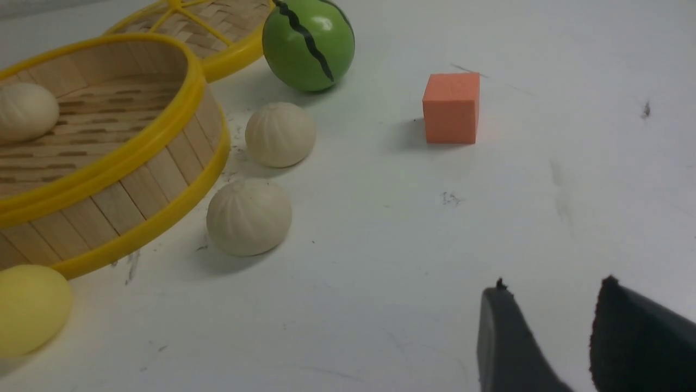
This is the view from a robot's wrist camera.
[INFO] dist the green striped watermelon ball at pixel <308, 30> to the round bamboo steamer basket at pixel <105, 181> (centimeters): 18.4
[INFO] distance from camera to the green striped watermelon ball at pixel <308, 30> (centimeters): 37.7
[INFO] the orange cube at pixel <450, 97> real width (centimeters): 3.6
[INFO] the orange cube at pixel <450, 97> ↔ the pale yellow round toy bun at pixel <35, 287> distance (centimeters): 27.0
